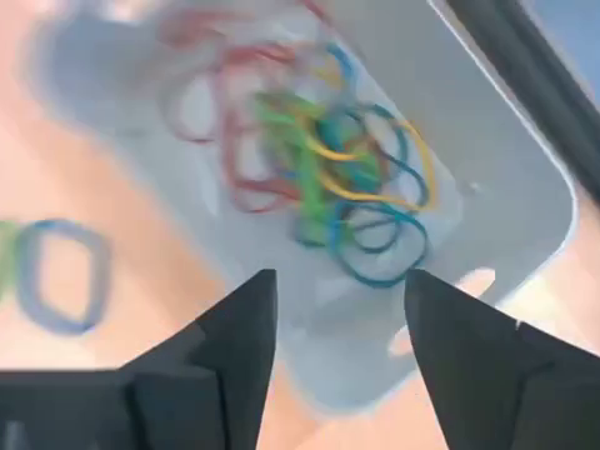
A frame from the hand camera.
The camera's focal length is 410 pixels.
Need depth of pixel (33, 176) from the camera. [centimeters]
The camera is 22 centimetres from pixel (33, 176).
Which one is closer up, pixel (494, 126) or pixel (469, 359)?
Pixel (469, 359) is nearer.
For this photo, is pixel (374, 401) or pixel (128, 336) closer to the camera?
Pixel (374, 401) is in front.
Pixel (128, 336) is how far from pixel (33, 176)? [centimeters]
Approximately 10 centimetres.
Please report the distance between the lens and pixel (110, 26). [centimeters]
I'd estimate 17 centimetres.
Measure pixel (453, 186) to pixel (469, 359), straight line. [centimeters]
18 centimetres
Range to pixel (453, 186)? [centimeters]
The camera is 23 centimetres from pixel (453, 186).
